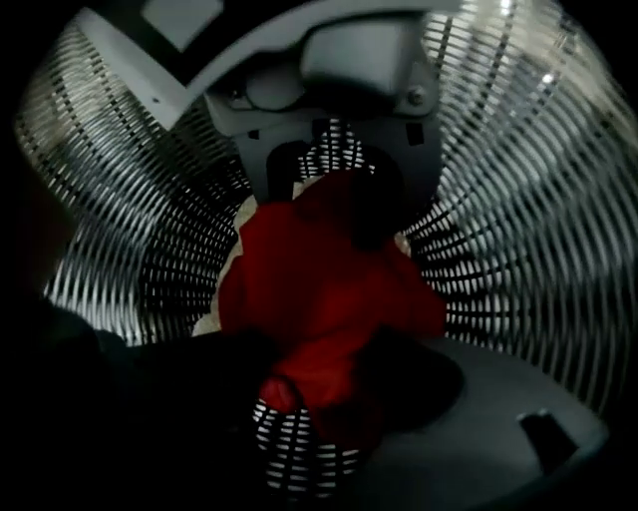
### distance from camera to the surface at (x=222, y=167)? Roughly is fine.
~17cm

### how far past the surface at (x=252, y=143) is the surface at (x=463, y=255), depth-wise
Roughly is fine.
~5cm

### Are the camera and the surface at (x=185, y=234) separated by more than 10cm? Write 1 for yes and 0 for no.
1

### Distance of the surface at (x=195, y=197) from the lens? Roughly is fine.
~17cm

